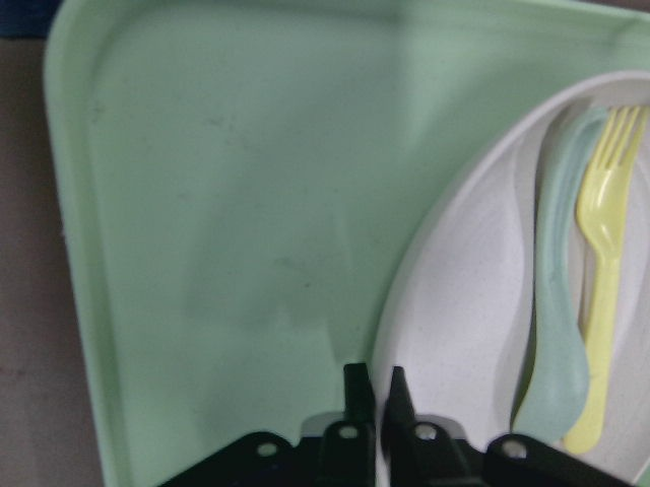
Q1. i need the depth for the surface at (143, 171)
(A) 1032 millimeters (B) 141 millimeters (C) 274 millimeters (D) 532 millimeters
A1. B

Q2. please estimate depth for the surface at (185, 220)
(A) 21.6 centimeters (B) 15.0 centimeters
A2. B

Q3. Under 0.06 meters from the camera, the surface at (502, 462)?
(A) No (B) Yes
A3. A

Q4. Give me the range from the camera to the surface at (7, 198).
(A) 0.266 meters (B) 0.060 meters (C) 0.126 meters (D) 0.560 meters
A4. C

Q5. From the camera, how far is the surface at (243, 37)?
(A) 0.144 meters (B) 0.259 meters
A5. A

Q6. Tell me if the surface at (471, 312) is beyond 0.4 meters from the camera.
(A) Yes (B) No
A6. B

